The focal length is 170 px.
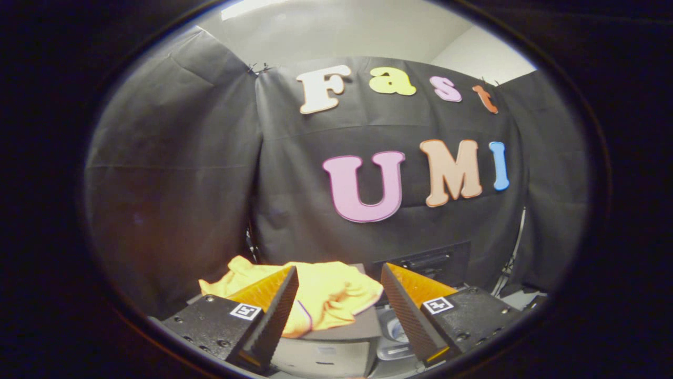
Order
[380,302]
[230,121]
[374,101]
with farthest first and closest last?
[374,101], [230,121], [380,302]

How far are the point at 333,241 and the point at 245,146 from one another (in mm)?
556

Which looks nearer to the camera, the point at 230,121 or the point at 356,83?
the point at 230,121

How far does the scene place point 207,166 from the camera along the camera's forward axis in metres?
0.425

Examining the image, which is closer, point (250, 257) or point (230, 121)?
point (230, 121)

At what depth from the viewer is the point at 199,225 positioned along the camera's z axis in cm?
37.1

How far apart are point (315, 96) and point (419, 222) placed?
75.2 cm

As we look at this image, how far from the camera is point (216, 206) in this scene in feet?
1.491

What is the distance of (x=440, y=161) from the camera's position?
583 mm

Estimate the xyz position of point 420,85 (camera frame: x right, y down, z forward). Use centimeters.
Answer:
(38.7, -61.5, 59.1)

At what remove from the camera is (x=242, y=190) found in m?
0.571

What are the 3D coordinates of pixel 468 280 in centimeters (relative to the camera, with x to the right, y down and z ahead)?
(68.5, 51.5, 62.0)

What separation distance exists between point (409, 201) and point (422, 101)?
1.694 feet

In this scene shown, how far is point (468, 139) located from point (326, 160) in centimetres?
64.7

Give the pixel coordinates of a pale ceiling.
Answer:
(336, 31)

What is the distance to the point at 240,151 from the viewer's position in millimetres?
562

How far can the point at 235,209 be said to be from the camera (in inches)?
21.01

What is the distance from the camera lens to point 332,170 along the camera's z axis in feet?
2.074
